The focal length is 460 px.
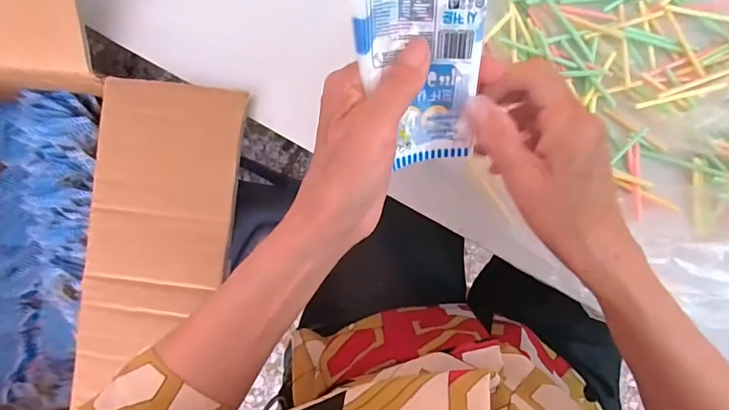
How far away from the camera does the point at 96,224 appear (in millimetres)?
394

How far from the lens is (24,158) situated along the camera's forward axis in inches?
20.62

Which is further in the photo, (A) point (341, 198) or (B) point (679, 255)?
(B) point (679, 255)

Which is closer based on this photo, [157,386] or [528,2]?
[157,386]

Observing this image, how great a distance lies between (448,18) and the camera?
245 millimetres

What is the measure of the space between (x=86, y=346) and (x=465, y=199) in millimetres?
337

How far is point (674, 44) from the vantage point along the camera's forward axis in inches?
13.29

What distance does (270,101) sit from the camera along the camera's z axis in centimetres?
40.0

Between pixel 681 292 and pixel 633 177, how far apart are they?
0.294 ft

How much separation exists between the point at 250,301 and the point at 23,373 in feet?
1.644

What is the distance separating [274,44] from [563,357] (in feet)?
1.363

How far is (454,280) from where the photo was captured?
1.772 ft

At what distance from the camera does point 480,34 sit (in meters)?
0.250

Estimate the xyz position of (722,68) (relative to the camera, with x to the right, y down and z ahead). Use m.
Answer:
(0.266, -0.101, 0.331)

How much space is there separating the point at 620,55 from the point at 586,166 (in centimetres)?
15.3

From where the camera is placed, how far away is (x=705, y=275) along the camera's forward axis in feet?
0.981

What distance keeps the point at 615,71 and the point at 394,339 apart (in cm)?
28.5

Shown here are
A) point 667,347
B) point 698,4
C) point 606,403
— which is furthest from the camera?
point 606,403

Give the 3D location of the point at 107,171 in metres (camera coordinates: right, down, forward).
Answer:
(-0.211, -0.027, 0.393)

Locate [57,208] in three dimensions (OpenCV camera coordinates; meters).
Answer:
(-0.323, 0.005, 0.504)

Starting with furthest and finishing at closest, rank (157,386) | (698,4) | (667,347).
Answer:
(698,4) → (157,386) → (667,347)

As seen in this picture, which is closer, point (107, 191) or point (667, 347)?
point (667, 347)

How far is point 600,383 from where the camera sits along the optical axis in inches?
17.58
